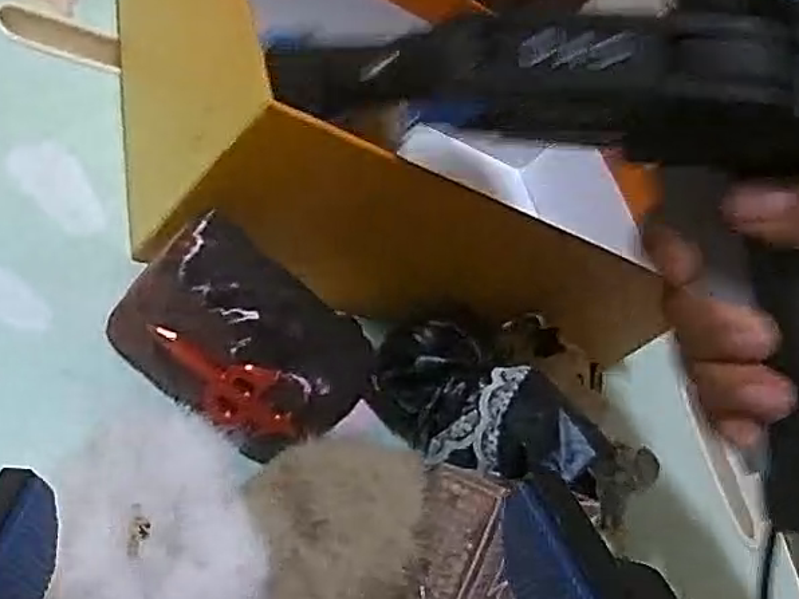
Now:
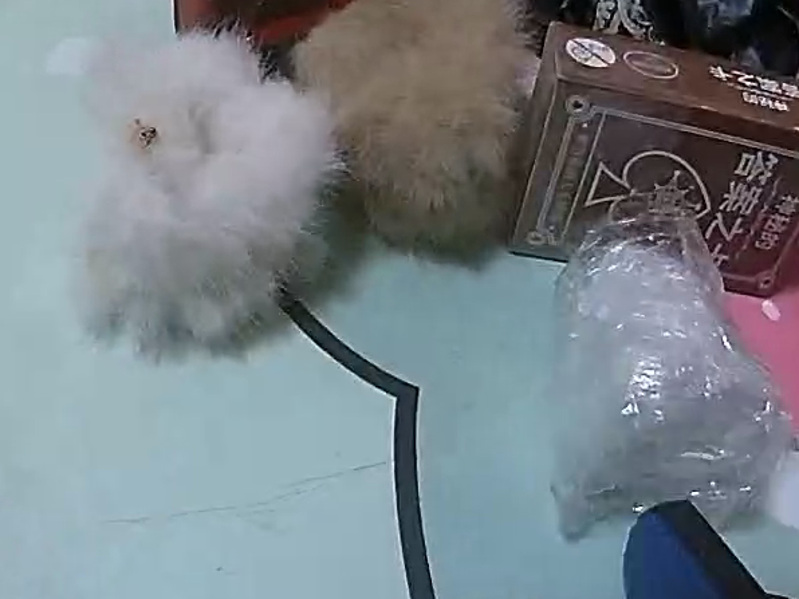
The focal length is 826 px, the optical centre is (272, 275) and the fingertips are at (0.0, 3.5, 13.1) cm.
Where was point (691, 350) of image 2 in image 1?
out of view
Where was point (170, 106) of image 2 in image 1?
[161, 499]
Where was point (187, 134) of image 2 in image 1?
[167, 534]
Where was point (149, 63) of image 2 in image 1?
[147, 430]
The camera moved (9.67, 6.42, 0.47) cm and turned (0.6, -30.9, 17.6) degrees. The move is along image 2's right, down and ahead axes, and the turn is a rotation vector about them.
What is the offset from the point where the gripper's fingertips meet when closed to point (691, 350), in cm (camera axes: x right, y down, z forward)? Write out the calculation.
Same point in image 1: out of view, so can't triangulate
Estimated depth ~ 10.8 cm
Right of the camera ~ 6.1 cm
Down from the camera ~ 1.1 cm
From the fingertips = (right, down, depth) - fingertips = (6.1, 1.1, 10.8) - (0.0, 3.5, 13.1) = (6.1, -2.4, -2.3) cm
Between the fingers? no
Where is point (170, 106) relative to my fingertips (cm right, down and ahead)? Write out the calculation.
Same point in image 1: (161, 499)
Lens distortion: small
With the camera's turn undone = (161, 499) rotated by (-0.6, 30.9, -17.6) degrees = (707, 483)
Shift in x = 707 - 170 = 537 px
Pixels from centre = 707 - 272 = 435 px
Depth = (focal length * move right - pixels from centre * move ahead) / shift = (826 * 9.67 - 435 * 0.47) / 537 = (7987.42 - 204.45) / 537 = 7782.97 / 537 = 14.5 cm
Right of the camera = (x - centre x) * depth / focal length = (170 - 272) * 14.5 / 826 = -1.8 cm
Down from the camera = (y - centre y) * depth / focal length = (106 - 275) * 14.5 / 826 = -3.0 cm
From the fingertips = (right, down, depth) - fingertips = (-1.8, -3.0, 14.5) - (0.0, 3.5, 13.1) = (-1.8, -6.5, 1.4) cm
Between the fingers? no
